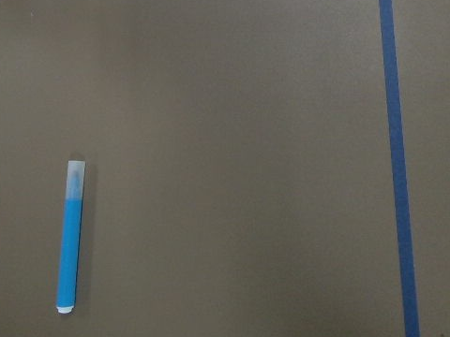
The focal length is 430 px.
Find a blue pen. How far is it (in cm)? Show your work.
Position in the image: (70, 238)
Opposite edges: (65, 314), (76, 161)
Size in pixels = sqrt((76 - 65)^2 + (314 - 161)^2) = 153 px
Actual size: about 13.3 cm
Distance = focal length * actual size / size in pixels = 430 * 13.3 / 153 = 37.4 cm
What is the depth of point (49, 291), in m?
0.394
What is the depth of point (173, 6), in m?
0.410
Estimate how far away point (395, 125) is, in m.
0.351
